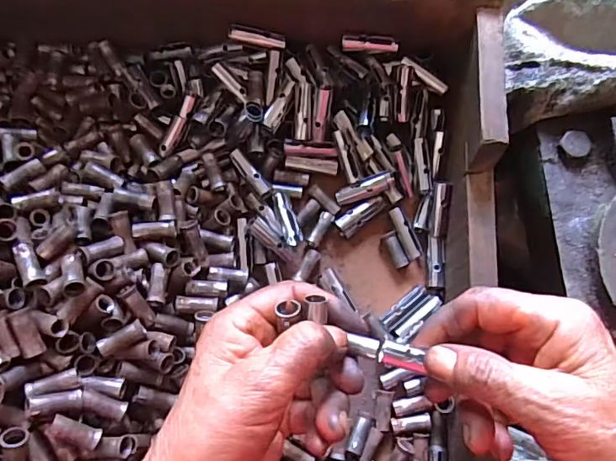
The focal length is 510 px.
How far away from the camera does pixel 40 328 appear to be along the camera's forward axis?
0.263m

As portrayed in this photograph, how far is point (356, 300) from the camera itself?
1.118 feet

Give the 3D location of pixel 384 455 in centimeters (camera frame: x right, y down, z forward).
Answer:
(4.8, 14.2, 31.6)

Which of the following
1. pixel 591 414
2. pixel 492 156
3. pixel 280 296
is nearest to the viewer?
pixel 591 414

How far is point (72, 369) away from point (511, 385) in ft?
0.720

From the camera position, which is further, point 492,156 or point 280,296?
point 492,156

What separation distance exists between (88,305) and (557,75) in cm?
31.5

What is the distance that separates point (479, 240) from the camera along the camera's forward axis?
0.975ft

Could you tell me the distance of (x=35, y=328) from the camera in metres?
0.264

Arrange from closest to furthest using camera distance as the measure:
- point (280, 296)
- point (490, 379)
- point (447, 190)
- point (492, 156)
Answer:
point (490, 379) < point (280, 296) < point (492, 156) < point (447, 190)

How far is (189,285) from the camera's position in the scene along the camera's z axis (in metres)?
0.312

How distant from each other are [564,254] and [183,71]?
28.1cm

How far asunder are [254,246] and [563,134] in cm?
21.7

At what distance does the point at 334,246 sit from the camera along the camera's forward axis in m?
0.348

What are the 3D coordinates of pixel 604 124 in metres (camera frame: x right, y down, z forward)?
(0.190, -0.068, 0.317)

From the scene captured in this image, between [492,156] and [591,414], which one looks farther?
[492,156]

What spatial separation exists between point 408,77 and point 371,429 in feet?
0.760

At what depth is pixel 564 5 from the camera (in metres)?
0.329

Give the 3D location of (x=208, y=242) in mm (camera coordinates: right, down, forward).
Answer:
(-63, 8, 327)

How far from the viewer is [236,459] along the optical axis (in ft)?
0.695

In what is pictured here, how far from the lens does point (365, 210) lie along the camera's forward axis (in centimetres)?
34.1

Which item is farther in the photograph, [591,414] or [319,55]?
[319,55]

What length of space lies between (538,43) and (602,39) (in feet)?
0.138
